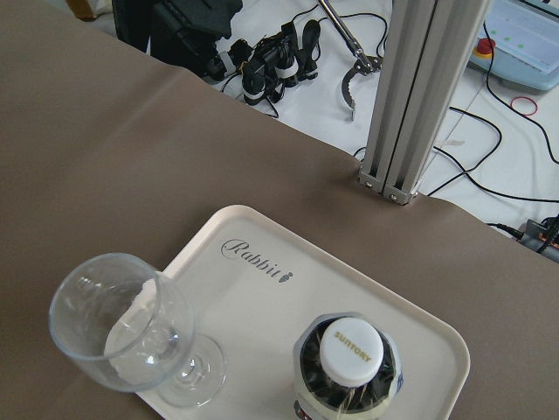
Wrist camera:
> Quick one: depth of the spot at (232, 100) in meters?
about 0.587 meters
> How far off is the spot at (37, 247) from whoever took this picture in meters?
about 0.481 meters
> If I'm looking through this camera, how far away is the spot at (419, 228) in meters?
about 0.458 meters
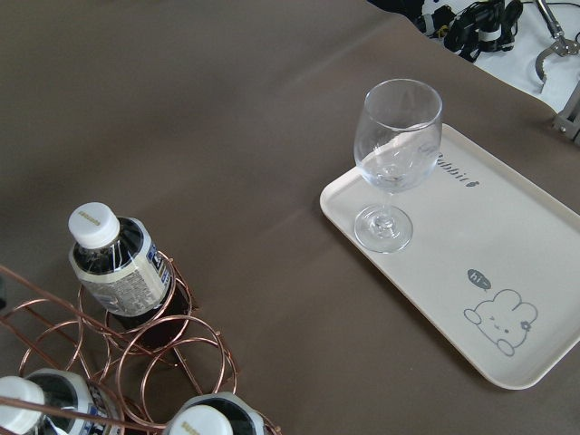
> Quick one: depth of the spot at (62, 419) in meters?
about 0.253 meters
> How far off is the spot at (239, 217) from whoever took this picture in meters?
about 0.541 meters
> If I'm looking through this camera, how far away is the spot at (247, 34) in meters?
about 0.761 meters
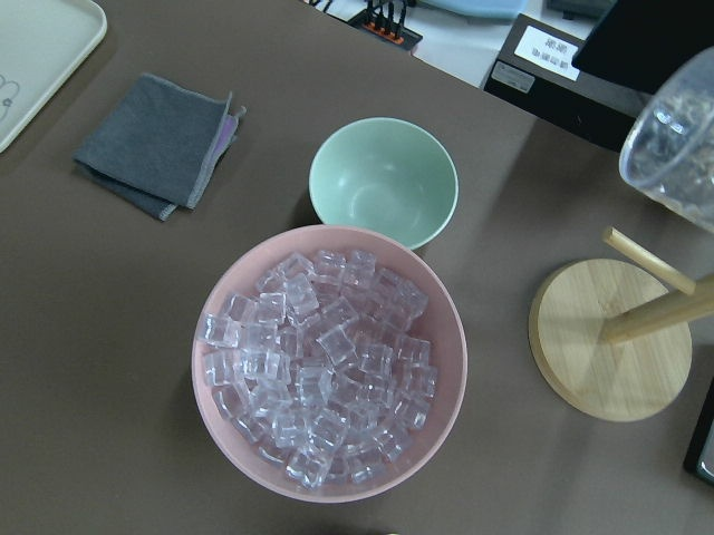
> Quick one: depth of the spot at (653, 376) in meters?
about 0.459 meters
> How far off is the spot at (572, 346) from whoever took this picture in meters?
about 0.465 meters
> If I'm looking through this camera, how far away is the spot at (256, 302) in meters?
about 0.407 meters
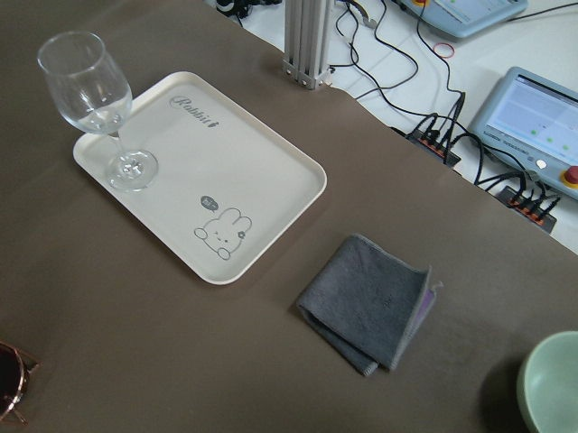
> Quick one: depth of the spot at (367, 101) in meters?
about 0.786 meters
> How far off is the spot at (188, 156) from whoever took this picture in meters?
about 0.588 meters
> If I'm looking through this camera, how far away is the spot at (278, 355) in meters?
about 0.466 meters
